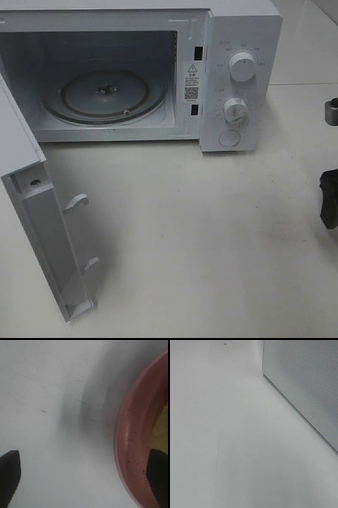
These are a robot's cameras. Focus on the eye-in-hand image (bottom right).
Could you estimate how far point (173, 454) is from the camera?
0.409m

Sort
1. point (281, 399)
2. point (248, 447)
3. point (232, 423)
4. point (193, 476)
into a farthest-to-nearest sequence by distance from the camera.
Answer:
point (281, 399), point (232, 423), point (248, 447), point (193, 476)

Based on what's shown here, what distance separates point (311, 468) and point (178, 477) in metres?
0.220

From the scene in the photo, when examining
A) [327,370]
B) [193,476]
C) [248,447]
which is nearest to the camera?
[327,370]

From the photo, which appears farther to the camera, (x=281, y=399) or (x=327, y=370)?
(x=281, y=399)

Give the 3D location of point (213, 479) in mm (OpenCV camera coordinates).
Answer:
(-66, 90, 380)

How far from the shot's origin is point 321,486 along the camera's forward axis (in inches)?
14.75

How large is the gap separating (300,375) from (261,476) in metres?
0.191

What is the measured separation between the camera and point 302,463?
399mm

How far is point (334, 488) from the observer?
14.70 inches

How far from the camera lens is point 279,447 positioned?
0.420m

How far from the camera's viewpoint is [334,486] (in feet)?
1.232

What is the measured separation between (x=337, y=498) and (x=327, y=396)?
0.160 metres

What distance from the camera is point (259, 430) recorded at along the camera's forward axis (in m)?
0.443

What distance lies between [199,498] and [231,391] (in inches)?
9.54

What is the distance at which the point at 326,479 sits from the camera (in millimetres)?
383

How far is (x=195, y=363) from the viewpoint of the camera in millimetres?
572

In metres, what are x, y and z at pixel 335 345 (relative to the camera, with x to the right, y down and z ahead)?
(0.114, -0.109, 0.316)

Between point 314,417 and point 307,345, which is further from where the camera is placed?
point 314,417

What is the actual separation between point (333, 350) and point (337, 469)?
197mm

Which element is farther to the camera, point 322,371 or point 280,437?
point 280,437

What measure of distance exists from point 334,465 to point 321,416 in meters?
0.087

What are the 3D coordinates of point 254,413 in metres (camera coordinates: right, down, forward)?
(0.000, -0.023, 0.471)
